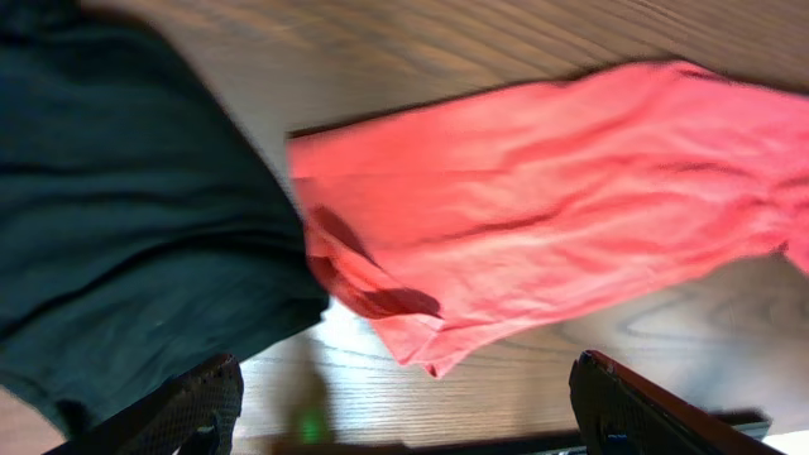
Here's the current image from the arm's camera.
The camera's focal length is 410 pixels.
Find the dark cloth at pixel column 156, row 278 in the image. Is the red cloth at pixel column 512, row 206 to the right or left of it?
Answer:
right
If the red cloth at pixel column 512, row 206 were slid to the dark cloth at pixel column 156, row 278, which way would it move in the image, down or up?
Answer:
down
